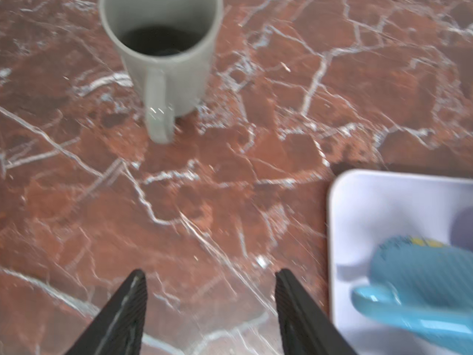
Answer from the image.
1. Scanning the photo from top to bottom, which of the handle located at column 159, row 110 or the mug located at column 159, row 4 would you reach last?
the handle
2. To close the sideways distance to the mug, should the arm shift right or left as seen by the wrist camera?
left
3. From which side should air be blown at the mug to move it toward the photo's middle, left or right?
left
